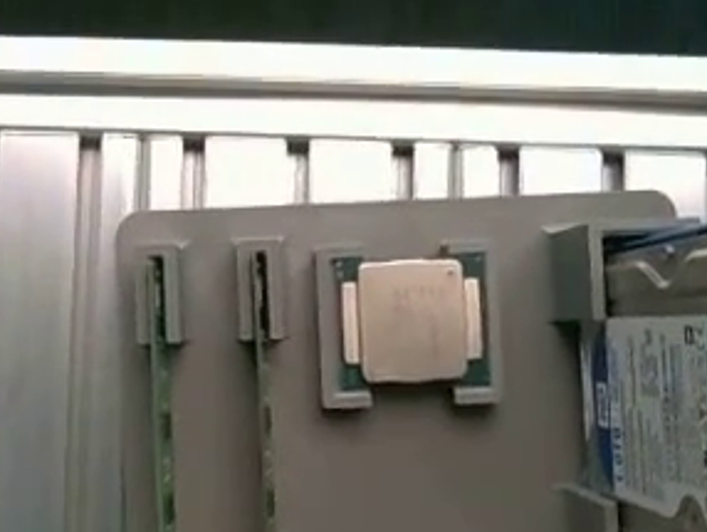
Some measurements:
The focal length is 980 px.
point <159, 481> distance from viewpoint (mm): 329
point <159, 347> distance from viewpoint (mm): 331
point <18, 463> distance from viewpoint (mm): 349
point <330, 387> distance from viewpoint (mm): 351
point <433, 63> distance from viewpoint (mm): 383
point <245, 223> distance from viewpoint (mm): 363
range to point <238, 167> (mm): 370
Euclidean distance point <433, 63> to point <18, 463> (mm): 219
